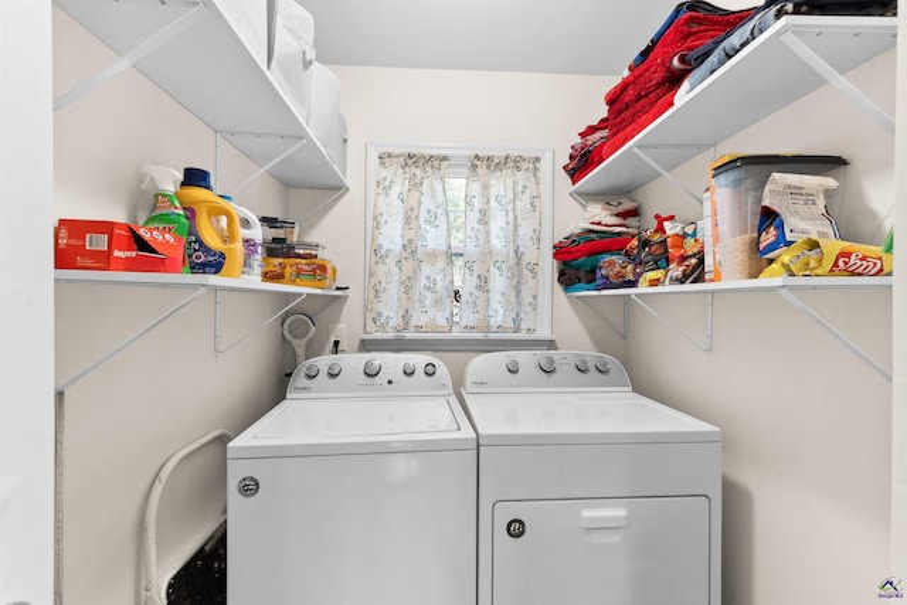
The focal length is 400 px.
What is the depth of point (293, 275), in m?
1.643
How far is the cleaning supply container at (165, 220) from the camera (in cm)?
95.8
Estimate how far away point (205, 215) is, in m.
1.032
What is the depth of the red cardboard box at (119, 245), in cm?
71.3
